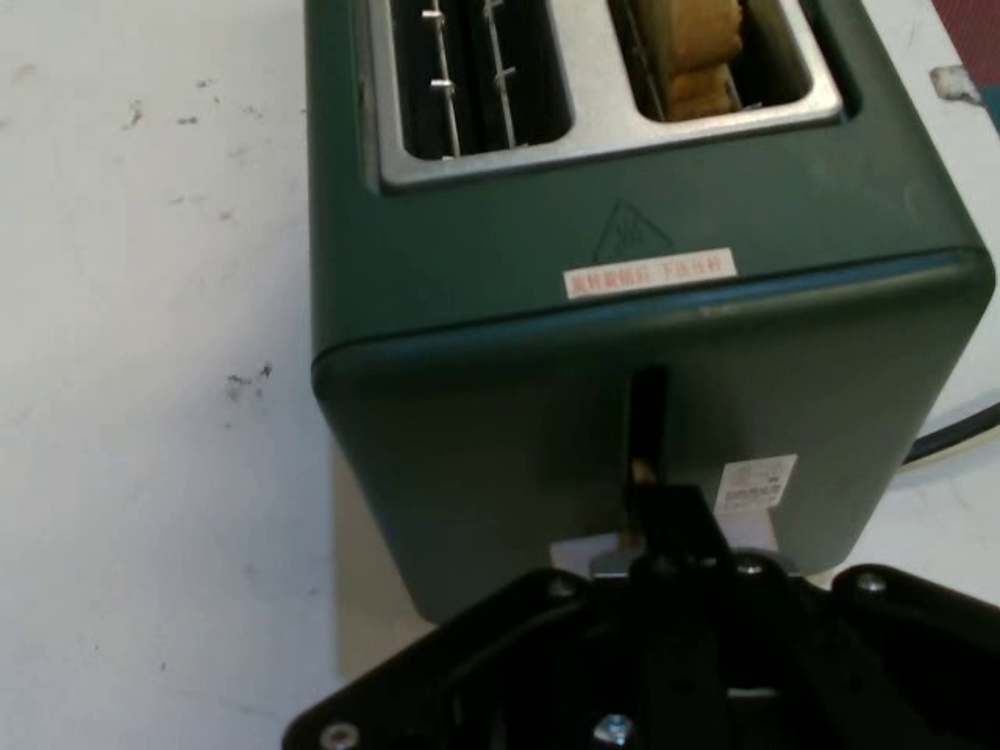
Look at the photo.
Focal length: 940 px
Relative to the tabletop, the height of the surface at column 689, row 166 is 6.6 inches.
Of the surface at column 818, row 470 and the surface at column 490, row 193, the surface at column 490, row 193 is higher.
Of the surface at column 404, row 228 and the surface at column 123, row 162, the surface at column 404, row 228 is higher.
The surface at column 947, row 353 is 5.6 inches above the tabletop.
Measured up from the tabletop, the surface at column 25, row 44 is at 0.0 inches.
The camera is 12.2 inches above the tabletop.
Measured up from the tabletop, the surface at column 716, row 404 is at 5.4 inches.
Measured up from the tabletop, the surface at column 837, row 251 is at 6.6 inches.
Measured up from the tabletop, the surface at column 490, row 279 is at 6.6 inches.
